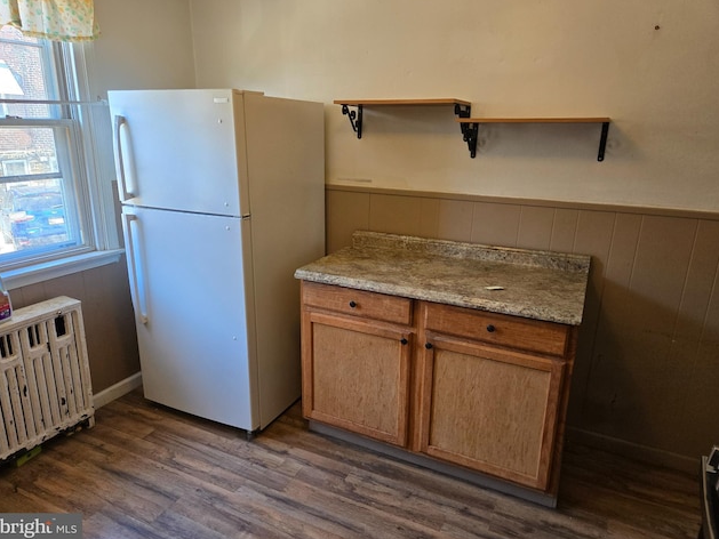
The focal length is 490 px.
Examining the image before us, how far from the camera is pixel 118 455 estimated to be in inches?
87.7

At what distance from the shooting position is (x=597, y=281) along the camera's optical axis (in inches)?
84.6

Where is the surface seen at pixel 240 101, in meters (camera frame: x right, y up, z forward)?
(-0.47, 0.67, 1.94)

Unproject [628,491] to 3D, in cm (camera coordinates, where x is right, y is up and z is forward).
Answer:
(112, -93, 205)

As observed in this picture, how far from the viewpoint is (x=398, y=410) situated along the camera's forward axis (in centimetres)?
211

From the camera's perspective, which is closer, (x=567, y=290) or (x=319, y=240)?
(x=567, y=290)

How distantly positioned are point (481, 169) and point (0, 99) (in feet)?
6.79

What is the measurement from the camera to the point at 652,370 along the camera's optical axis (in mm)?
2141

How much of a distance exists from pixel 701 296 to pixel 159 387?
8.33 feet

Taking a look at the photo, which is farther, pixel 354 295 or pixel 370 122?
pixel 370 122

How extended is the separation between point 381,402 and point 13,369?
5.06 feet

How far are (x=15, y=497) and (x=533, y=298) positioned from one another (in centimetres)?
217

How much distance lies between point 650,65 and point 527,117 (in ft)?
1.56

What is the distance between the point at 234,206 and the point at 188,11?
58.6 inches

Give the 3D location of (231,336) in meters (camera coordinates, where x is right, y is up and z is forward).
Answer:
(-0.59, -0.31, 2.24)

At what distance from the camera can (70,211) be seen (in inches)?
95.3

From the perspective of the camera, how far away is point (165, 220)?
2.23 m

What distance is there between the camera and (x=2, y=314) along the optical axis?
2.00m

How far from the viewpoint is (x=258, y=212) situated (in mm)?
2140

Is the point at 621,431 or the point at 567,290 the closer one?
the point at 567,290

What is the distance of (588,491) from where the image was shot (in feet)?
6.73
